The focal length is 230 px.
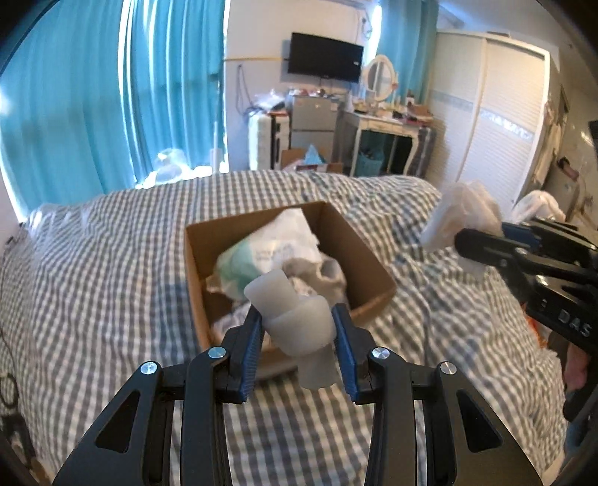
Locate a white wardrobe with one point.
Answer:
(493, 116)

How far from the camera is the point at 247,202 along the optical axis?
1.546ft

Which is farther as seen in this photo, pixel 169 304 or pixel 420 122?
pixel 420 122

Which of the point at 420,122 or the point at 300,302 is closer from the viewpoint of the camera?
the point at 300,302

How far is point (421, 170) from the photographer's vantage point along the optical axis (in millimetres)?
2221

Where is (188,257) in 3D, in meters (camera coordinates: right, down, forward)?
(-0.127, 0.006, 0.250)

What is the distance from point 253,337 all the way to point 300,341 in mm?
21

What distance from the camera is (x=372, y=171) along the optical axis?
209.3cm

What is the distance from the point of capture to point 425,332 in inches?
11.92

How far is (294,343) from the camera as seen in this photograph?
0.323 feet

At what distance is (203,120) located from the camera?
5.859ft

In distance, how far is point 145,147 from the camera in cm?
169.7

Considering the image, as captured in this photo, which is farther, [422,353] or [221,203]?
[221,203]

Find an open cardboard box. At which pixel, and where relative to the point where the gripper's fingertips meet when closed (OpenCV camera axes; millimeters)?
(355, 243), offset (81, -46, 181)

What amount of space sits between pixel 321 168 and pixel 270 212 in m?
1.419

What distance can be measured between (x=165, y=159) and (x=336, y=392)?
2009 millimetres

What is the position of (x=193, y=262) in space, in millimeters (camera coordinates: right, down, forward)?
(-138, 14, 286)

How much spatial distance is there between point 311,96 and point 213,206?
5.327ft

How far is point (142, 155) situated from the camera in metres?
1.697
